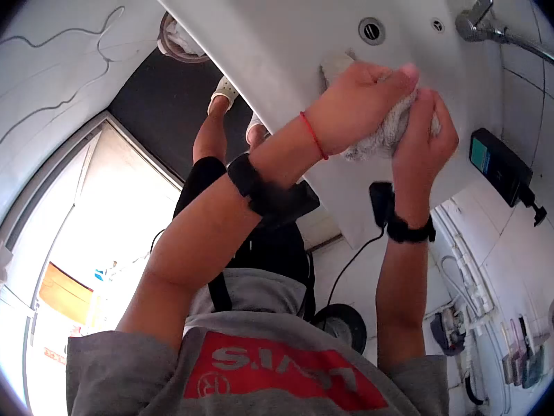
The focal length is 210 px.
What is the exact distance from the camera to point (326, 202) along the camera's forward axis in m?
0.39

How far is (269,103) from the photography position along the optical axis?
24.7 centimetres

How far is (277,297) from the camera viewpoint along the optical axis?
0.40m

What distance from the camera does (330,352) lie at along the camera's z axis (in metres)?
0.21

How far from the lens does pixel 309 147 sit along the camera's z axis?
0.591ft

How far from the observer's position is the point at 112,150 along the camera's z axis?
974 millimetres

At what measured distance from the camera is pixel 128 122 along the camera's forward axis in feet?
3.12

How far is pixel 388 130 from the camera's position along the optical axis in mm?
167

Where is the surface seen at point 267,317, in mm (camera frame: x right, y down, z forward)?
(-15, 170, 299)

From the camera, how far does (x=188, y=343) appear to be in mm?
188

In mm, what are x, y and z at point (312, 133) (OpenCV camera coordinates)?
(30, -62, 170)
